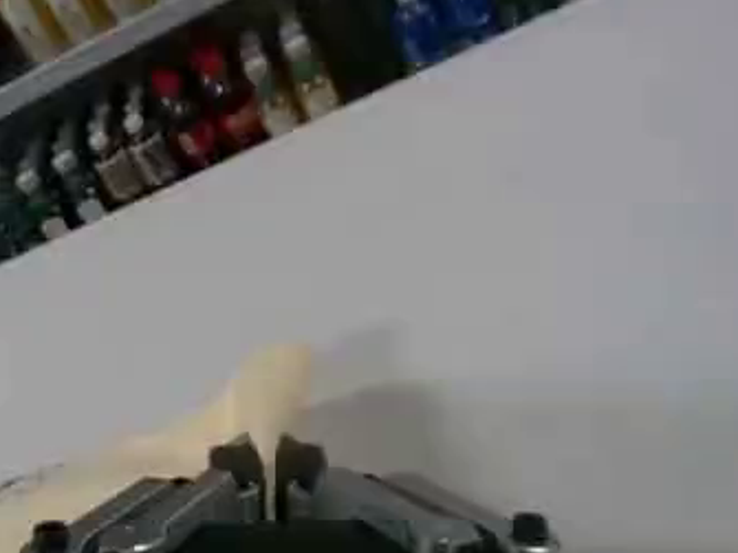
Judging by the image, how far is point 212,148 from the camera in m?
1.194

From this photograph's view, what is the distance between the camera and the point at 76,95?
1.320 metres

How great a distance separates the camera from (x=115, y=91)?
1.303 m

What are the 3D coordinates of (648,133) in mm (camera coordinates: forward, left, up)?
(313, -109, 56)

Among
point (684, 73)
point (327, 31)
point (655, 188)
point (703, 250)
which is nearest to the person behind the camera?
point (703, 250)

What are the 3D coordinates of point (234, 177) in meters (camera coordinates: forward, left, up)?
(0.407, 0.077, 0.056)

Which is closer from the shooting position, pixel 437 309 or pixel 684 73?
pixel 437 309

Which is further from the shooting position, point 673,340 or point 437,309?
point 437,309

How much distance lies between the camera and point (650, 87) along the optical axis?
0.337 meters

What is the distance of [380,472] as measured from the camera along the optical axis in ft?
0.743

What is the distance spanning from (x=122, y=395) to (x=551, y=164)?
20.3 cm

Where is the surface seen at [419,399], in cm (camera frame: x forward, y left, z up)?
(24.5, -1.6, -4.1)

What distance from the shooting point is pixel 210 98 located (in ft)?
3.858

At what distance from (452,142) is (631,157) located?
8.3 cm

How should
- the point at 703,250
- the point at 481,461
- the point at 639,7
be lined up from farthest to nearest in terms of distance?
the point at 639,7 → the point at 703,250 → the point at 481,461

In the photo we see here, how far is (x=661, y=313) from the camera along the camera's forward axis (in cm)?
24.1

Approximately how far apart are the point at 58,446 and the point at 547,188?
8.87 inches

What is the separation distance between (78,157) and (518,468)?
1135 mm

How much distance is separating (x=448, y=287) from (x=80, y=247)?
0.239 metres

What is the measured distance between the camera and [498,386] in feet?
0.784

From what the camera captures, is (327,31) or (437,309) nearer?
(437,309)

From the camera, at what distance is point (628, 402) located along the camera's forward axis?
221 millimetres

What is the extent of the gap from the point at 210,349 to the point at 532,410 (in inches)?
5.33
